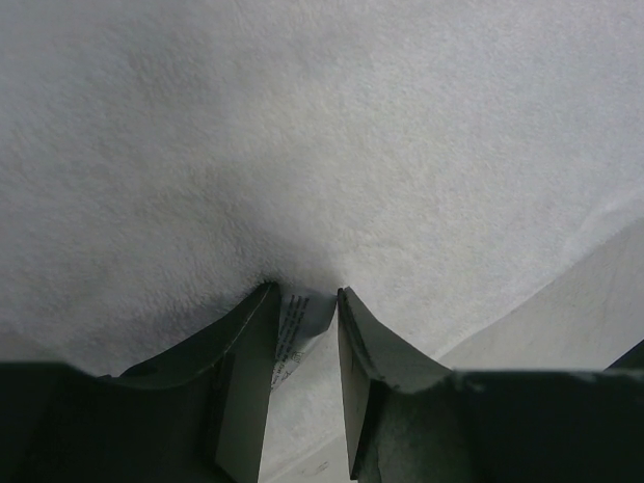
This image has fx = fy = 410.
Operator: The spot at pixel (136,187) and the spot at pixel (321,319): which is further from the camera?
Robot: The spot at pixel (321,319)
Operator: Find the depth of the spot at pixel (454,294). (in millimeters)
Robot: 213 millimeters
Operator: If you measured from the camera, would the spot at pixel (610,172) or the spot at pixel (122,159) be closer?
Robot: The spot at pixel (122,159)
Operator: What depth does the camera see the spot at pixel (524,150) at? (in millimeters)
Robot: 191 millimeters
Operator: what is distance of the spot at pixel (430,364) to the camera
(in millimeters)
Robot: 80 millimeters
Operator: How far is it from the spot at pixel (430,364) over to the spot at pixel (122,159)? (in millimeters)
Robot: 97 millimeters
